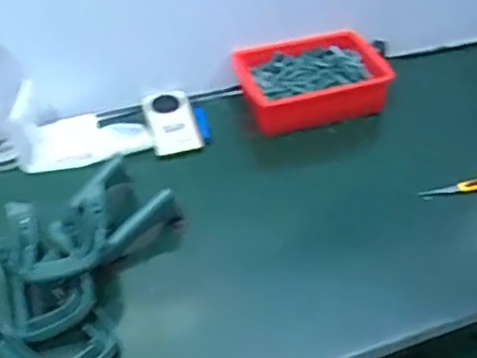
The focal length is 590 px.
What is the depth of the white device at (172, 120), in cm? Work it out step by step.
Opposite edges: (163, 93), (181, 153)
True size ≈ 10.9 cm
Size in pixels = √((181 − 163)² + (153 − 93)²) = 63 px
Depth = focal length × true size / size in pixels = 590 × 10.9 / 63 = 102.1 cm
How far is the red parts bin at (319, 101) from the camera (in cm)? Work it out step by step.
Opposite edges: (243, 96), (391, 65)
True size ≈ 27.1 cm
Size in pixels = √((391 − 243)² + (96 − 65)²) = 151 px
Depth = focal length × true size / size in pixels = 590 × 27.1 / 151 = 105.9 cm
